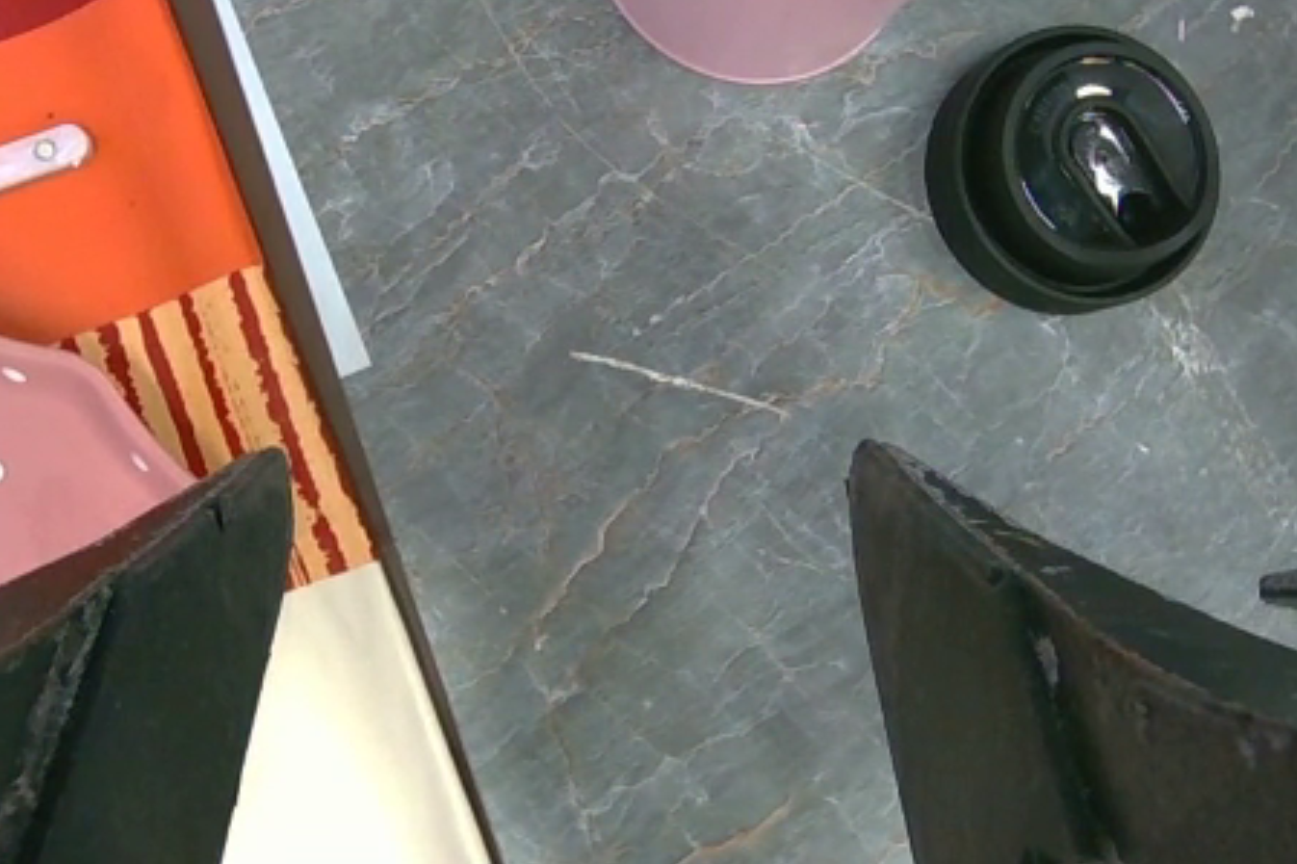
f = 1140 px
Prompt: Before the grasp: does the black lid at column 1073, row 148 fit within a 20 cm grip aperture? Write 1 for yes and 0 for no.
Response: 1

